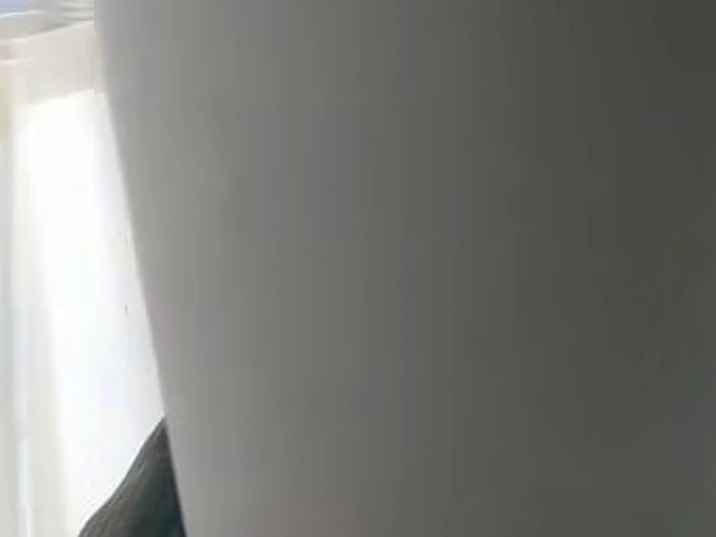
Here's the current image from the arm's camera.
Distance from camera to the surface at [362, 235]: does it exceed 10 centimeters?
No

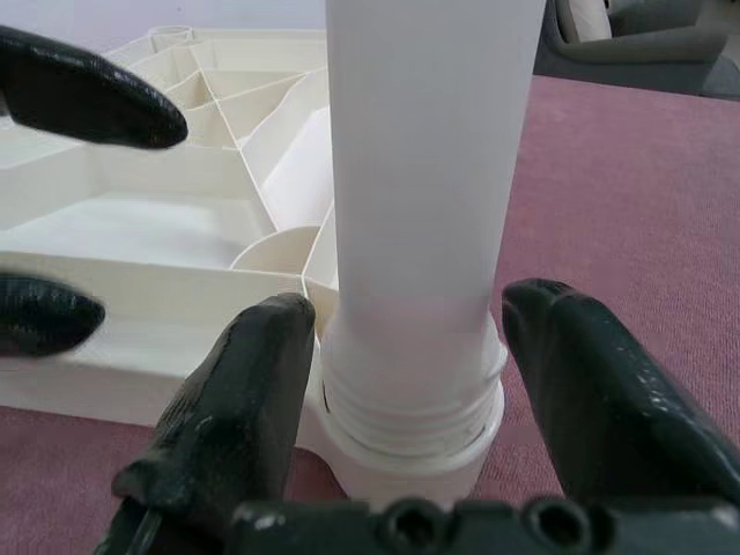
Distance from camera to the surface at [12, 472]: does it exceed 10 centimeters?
Yes

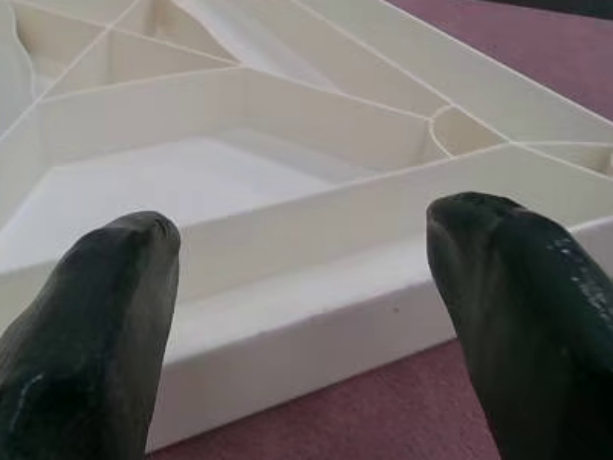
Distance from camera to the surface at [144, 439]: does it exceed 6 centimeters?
Yes

